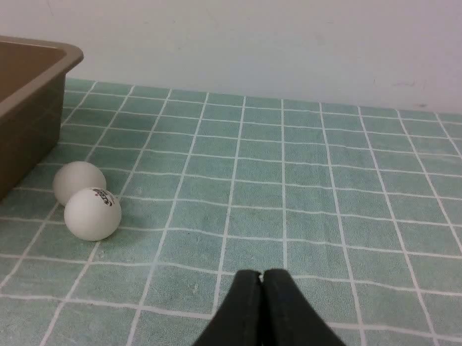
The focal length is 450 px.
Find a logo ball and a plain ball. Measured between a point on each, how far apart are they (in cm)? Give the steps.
Logo ball: at (92, 214), depth ≈ 32.9 cm
Plain ball: at (79, 181), depth ≈ 35.9 cm
Gap across the image ≈ 3.2 cm
Depth gap = 35.9 − 32.9 = 3.0 cm
Distance = √(gap across the image² + depth gap²) = √(3.2² + 3.0²) = 4.4 cm
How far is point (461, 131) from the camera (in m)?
0.533
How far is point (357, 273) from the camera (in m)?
0.335
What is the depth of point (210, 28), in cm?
54.4
